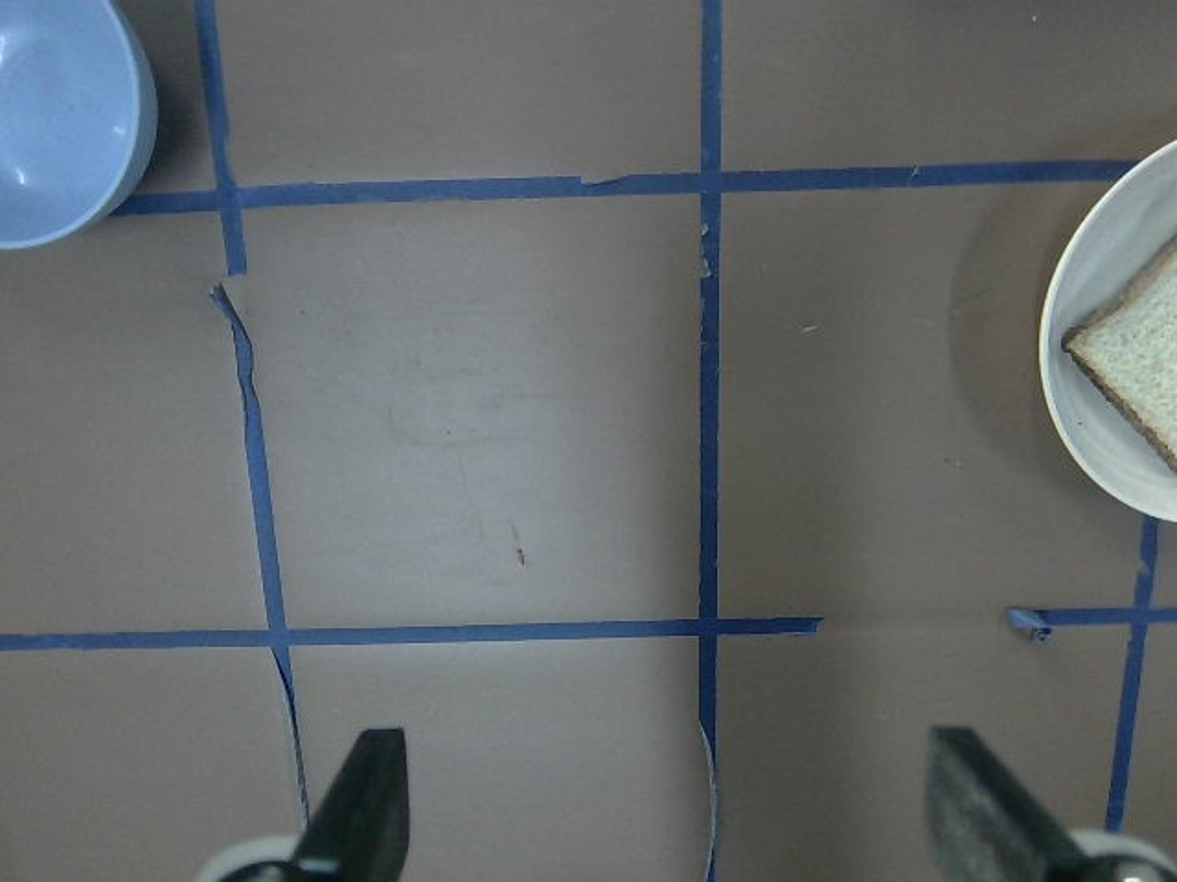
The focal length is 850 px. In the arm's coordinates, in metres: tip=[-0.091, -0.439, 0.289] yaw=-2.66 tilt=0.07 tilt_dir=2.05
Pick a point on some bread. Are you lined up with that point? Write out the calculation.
Bread: pixel (1126, 344)
Where the gripper would land: (620, 452)
Error right in the image ~ 0.250 m
Error up in the image ~ 0.053 m
Image right, in the arm's axes = (cos(yaw), sin(yaw)) = (cos(-2.66), sin(-2.66)) = (-0.886, -0.463)
Image up, in the arm's axes = (-sin(yaw), cos(yaw)) = (0.463, -0.886)
Move = error right * image right + error up * image up = 0.250 * (-0.886, -0.463) + 0.053 * (0.463, -0.886) = (-0.197, -0.163) m
New position = tip + move = (-0.091, -0.439) + (-0.197, -0.163) = (-0.288, -0.602) m
Length of the move = sqrt((-0.197)**2 + (-0.163)**2) = 0.256 m
Lined up (within 0.02 m)? 0.256 >= 0.02, so no
